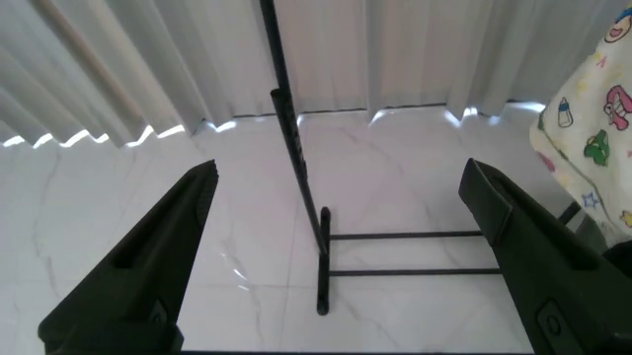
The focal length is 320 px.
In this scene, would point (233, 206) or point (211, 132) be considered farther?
point (211, 132)

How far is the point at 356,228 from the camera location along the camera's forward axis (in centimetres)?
123.5

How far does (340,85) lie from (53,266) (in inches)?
55.79

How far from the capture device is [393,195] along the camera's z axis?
4.288 feet

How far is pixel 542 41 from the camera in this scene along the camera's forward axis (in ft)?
4.056

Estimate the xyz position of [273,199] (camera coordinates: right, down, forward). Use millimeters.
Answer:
(-178, 87, 1356)

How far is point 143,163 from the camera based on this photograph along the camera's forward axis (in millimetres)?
1563

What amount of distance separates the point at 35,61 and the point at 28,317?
1027 mm

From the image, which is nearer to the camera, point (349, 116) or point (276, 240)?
point (276, 240)

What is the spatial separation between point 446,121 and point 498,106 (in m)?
0.224

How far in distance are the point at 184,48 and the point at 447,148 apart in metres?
1.195

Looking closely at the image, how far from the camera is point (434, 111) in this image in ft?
5.105

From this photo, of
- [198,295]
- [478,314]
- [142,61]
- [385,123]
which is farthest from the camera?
[385,123]

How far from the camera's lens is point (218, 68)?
140.3cm

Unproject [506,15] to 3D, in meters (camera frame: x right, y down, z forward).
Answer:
(0.694, -0.598, 1.161)

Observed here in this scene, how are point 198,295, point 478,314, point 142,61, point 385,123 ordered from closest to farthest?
point 478,314
point 198,295
point 142,61
point 385,123

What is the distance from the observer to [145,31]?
1.245m

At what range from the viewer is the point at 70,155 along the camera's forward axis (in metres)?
1.652

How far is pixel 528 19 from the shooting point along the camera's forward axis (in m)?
1.153

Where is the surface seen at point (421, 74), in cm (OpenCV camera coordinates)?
(46.4, -46.0, 140.8)

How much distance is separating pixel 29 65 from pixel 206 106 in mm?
747

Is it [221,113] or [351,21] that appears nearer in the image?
[351,21]

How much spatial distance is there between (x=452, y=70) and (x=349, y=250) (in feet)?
2.950
